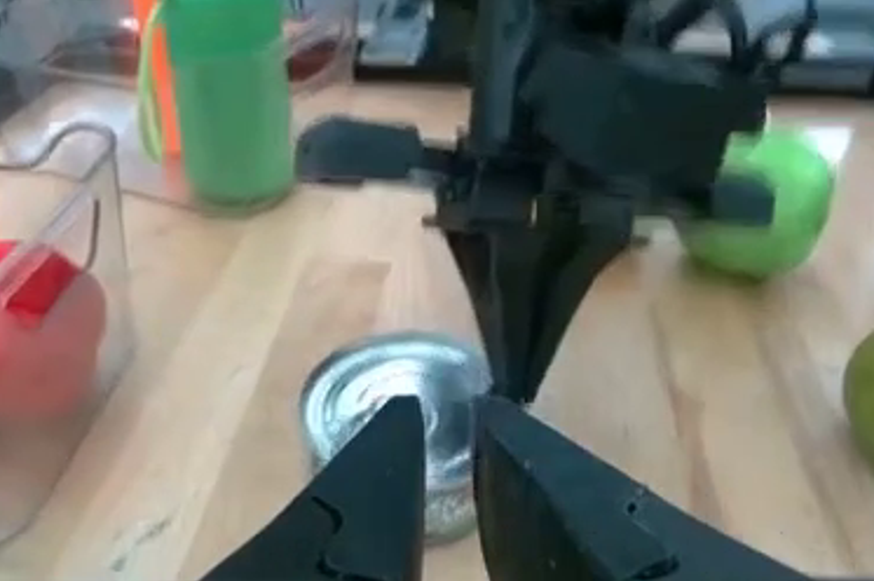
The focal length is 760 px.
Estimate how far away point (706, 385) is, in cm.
34.8
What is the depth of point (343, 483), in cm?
7.7
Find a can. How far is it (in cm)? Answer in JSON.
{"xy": [418, 364], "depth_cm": 31.8}
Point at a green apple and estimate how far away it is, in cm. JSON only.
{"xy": [776, 155], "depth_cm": 38.1}
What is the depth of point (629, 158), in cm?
22.0
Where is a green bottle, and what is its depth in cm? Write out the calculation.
Location: (223, 8)
Edges: (167, 38), (281, 30)
Span in the image = √((281 - 167)² + (38 - 30)²) = 114 px
Real span ≈ 6.5 cm
Depth = focal length · real span / span in the image = 760 · 6.5 / 114 = 43.3 cm
